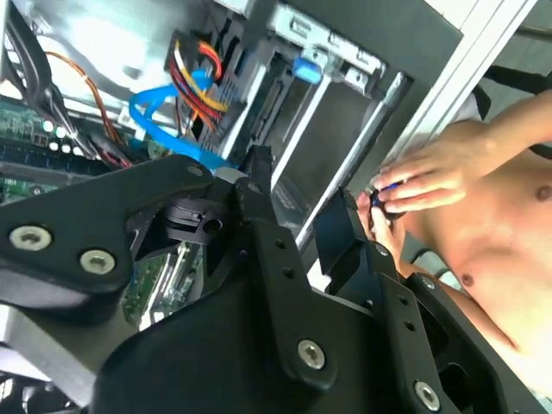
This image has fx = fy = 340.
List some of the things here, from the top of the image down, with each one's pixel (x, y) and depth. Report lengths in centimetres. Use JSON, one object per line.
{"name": "open metal computer case", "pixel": [331, 88], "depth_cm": 28.9}
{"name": "black cable bundle", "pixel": [37, 89], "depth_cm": 18.8}
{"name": "blue flat cable", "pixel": [155, 97], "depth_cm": 21.4}
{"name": "multicolored wire bundle", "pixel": [209, 109], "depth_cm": 16.9}
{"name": "green circuit board", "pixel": [18, 122], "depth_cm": 27.8}
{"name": "green circuit board", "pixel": [12, 190], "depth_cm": 30.9}
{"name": "green circuit board", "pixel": [137, 294], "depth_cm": 39.0}

